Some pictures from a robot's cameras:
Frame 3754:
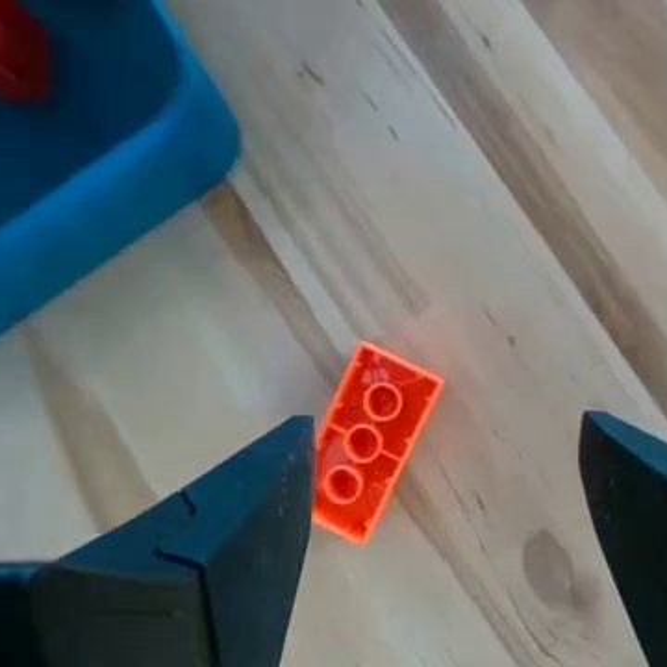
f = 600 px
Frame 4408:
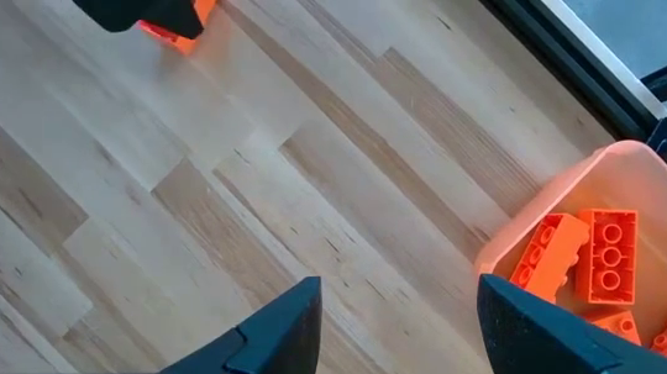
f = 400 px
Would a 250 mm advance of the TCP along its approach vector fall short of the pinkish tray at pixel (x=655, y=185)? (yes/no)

no

